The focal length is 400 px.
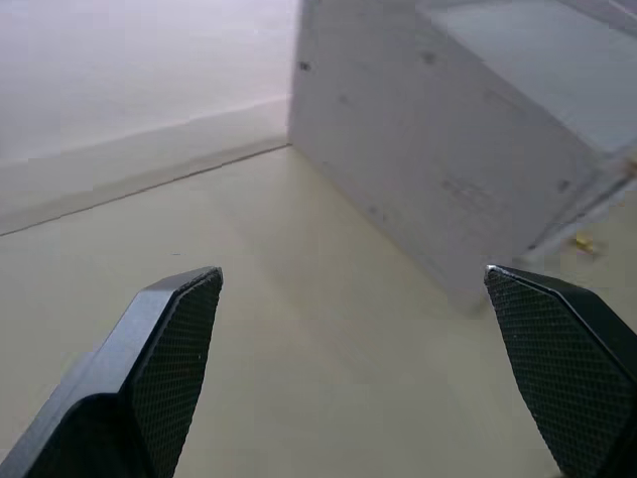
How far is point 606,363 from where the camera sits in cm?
6.1

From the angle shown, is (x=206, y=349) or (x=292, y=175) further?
(x=292, y=175)

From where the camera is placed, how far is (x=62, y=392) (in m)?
0.06

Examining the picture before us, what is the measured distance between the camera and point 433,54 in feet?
0.62

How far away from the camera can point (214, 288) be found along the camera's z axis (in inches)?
3.74

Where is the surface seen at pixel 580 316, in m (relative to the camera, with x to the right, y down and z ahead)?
(0.046, 0.014, 0.069)

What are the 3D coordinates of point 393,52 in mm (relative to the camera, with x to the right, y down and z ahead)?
(39, -97, 205)

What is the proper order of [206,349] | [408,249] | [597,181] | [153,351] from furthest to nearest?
[408,249] > [597,181] > [206,349] > [153,351]

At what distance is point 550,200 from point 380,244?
119mm

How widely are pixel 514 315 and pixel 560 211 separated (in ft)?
0.33

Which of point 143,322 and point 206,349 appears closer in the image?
point 143,322

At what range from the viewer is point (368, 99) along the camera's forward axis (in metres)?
0.23

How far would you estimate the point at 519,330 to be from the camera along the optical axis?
0.283ft

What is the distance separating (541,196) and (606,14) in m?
0.18

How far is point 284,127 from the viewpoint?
34.1 cm

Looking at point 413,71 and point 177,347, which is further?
point 413,71

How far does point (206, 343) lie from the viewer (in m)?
0.09

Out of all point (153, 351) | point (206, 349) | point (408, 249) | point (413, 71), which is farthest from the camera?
point (408, 249)

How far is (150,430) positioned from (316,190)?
24.7cm

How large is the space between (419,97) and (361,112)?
0.05m

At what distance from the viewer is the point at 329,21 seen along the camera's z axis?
23.3cm

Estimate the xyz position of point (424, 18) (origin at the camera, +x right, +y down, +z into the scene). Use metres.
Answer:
(0.050, -0.104, 0.186)
